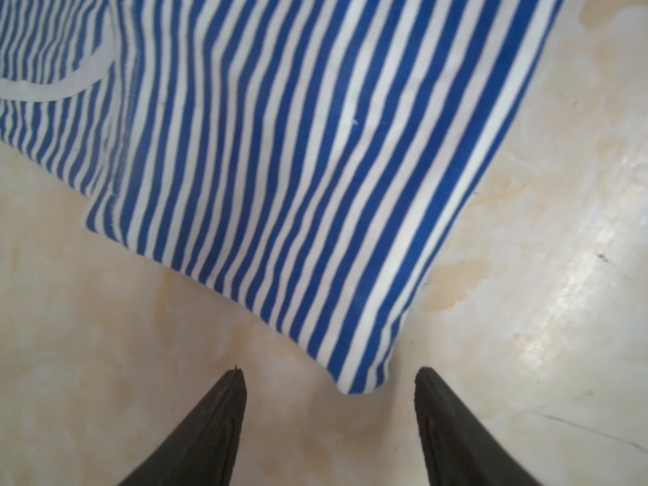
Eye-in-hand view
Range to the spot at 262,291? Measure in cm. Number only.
13.1
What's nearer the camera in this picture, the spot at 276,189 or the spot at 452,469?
spot at 452,469
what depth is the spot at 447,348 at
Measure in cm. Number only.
11.1
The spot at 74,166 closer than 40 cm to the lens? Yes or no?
yes
